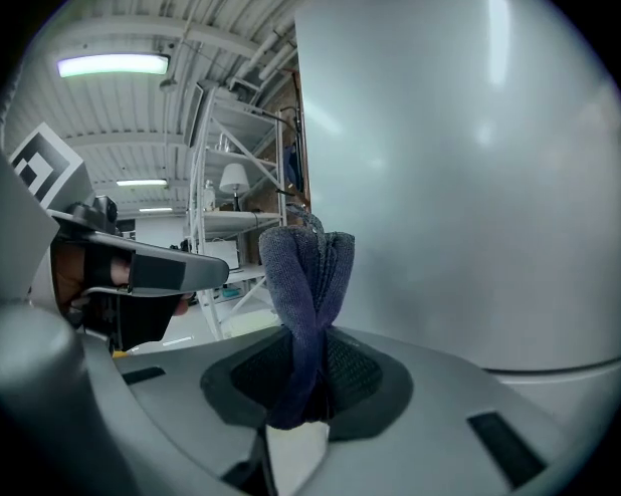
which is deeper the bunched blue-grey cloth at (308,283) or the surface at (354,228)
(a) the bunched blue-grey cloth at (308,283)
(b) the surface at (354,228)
(b)
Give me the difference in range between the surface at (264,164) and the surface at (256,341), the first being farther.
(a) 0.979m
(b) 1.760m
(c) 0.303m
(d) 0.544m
(a)
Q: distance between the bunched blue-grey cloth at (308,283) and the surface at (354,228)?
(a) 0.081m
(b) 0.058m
(a)
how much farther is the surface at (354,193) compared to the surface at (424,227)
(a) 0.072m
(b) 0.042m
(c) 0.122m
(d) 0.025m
(b)
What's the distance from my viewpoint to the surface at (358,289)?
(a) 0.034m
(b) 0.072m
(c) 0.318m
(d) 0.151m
(d)
